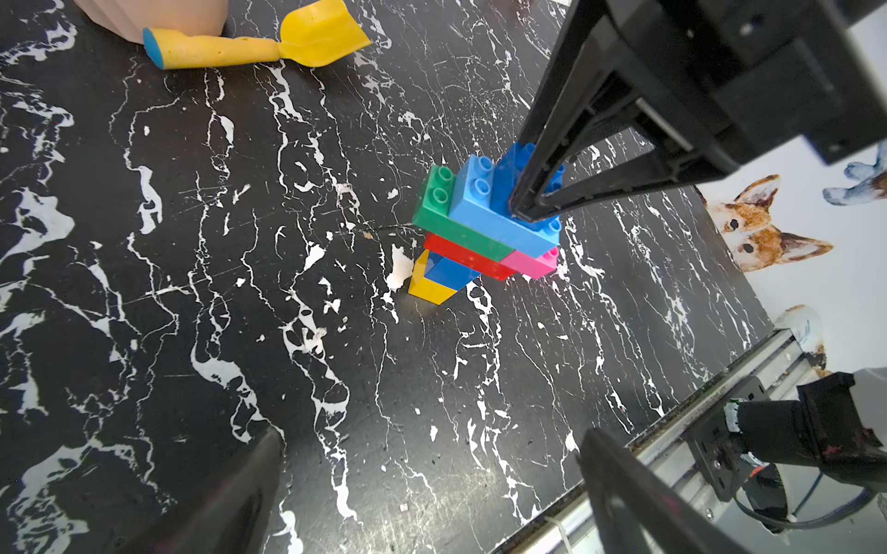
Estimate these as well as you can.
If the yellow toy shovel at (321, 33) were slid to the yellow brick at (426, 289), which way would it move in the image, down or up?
down

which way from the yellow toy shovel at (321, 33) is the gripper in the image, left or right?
right

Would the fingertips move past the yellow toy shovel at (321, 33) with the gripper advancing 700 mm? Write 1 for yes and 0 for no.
1

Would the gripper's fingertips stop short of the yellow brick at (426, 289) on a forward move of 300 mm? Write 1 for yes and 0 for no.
0

